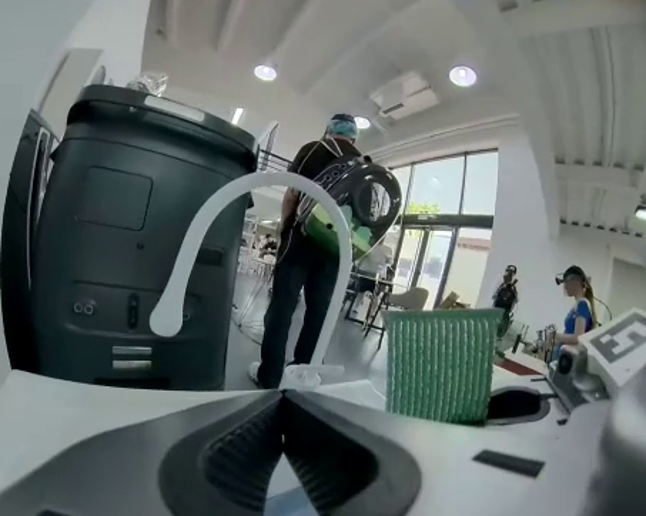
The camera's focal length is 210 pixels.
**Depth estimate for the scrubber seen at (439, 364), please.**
141 mm

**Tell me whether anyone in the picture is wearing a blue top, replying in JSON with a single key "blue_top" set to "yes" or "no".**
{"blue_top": "yes"}

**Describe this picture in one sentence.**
A wide-angle view from a gripper shows a white tabletop with a green textured block and a curved white tube, a big dark bin-like unit on the left, and people standing in a bright room with tall windows.

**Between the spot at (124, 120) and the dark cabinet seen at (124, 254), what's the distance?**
300 mm

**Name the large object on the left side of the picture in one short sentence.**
It is a large dark bin-like plastic unit.

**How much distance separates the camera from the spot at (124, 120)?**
304 mm

